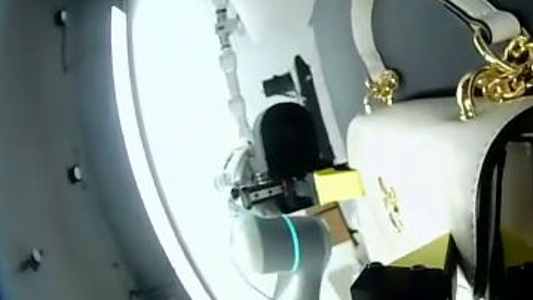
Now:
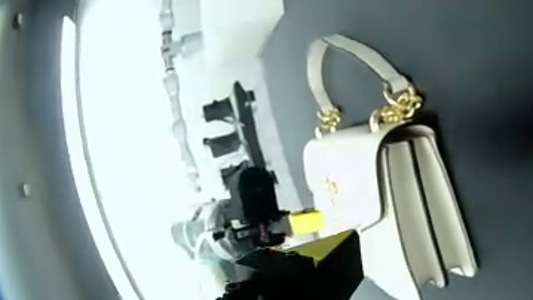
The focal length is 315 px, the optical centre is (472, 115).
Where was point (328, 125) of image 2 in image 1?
[382, 95]
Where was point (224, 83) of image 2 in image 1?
[282, 56]
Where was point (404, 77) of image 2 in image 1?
[510, 14]
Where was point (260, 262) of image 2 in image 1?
on the gripper
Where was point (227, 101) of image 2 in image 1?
[288, 76]
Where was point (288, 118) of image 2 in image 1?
[340, 89]
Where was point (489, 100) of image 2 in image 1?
out of view
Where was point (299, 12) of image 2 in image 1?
out of view
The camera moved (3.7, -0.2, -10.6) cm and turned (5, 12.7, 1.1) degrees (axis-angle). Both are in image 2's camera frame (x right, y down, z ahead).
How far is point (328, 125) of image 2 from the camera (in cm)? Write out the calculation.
Match in image 1: (382, 95)
Lens distortion: too large to triangulate
Estimated depth ~ 32.1 cm
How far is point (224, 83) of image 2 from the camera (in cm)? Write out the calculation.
Match in image 1: (282, 56)
Lens distortion: too large to triangulate
Estimated depth ~ 164.2 cm
